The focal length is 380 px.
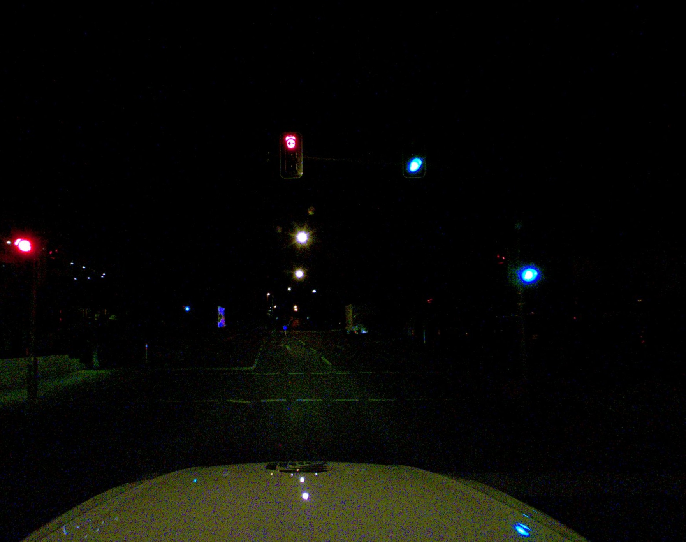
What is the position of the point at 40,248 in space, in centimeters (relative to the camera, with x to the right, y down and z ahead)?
(-629, -50, 722)

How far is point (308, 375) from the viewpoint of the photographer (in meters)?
10.5

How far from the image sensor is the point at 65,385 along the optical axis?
8008 mm

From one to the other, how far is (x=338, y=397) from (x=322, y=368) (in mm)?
4670

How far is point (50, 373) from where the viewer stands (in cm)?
908

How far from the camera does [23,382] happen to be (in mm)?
7982

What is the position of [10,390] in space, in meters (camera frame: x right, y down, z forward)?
(-7.22, 2.52, 7.13)

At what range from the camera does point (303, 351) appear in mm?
19263

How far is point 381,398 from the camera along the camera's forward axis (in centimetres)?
738

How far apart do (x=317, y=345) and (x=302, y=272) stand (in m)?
26.2

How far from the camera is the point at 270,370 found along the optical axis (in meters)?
11.6

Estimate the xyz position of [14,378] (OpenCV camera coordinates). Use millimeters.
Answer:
(-7758, 2454, 7784)

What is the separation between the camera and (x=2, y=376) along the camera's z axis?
7422 millimetres

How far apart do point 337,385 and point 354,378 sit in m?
1.26

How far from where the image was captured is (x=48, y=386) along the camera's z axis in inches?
301
